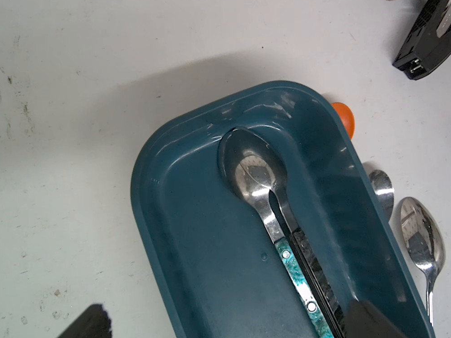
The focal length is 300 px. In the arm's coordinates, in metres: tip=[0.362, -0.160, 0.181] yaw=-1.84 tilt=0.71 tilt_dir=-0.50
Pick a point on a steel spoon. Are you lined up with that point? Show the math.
Steel spoon: pixel (253, 174)
Spot straight below the gripper: (194, 253)
Gap right in the image ≈ 0.048 m
Gap up in the image ≈ 0.062 m
Image right, in the arm's axes = (cos(yaw), sin(yaw)) = (cos(-1.84), sin(-1.84)) = (-0.266, -0.964)
Image up, in the arm's axes = (-sin(yaw), cos(yaw)) = (0.964, -0.266)
Move = gap right · image right + gap up · image up = 0.048 · (-0.266, -0.964) + 0.062 · (0.964, -0.266) = (0.047, -0.063) m
Goal = tip + move = (0.362, -0.160) + (0.047, -0.063) = (0.409, -0.223) m
Distance to move = √(0.047² + (-0.063)²) = 0.079 m
Lined up (within 0.02 m)? 0.079 ≥ 0.02, so no
